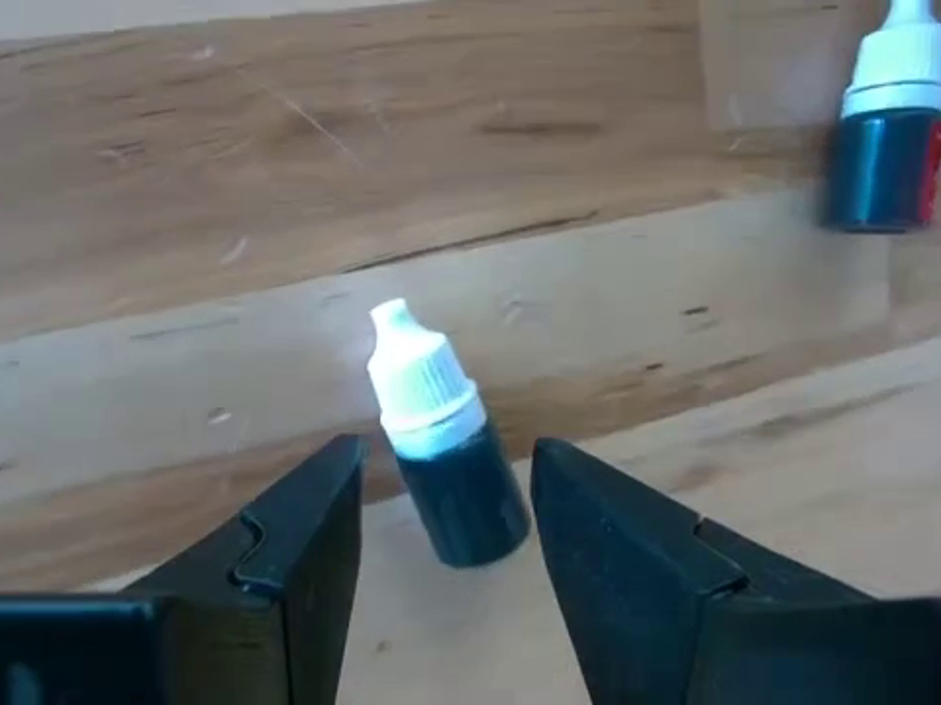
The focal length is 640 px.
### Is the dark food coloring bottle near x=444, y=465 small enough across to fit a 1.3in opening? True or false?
true

